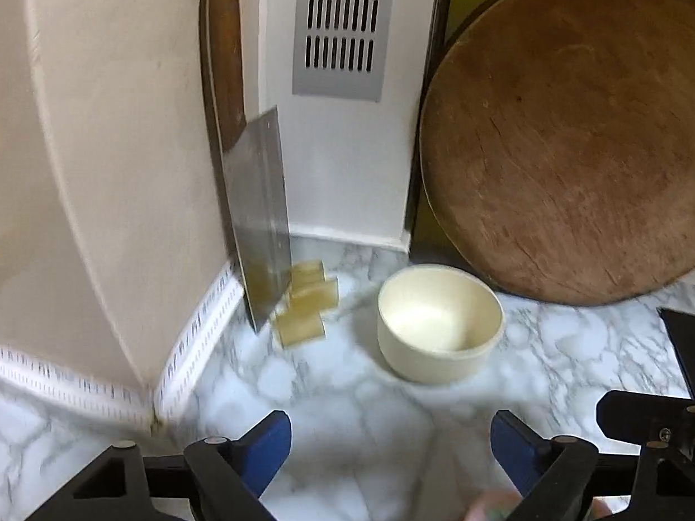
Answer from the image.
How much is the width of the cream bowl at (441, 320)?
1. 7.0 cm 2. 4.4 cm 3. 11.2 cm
3

